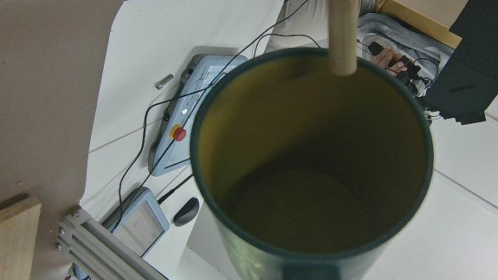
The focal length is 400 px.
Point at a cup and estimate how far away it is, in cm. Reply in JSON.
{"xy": [313, 159], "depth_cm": 19.3}
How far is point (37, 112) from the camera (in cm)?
39.2
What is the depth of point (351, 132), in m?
0.17
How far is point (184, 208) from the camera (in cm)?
126.9
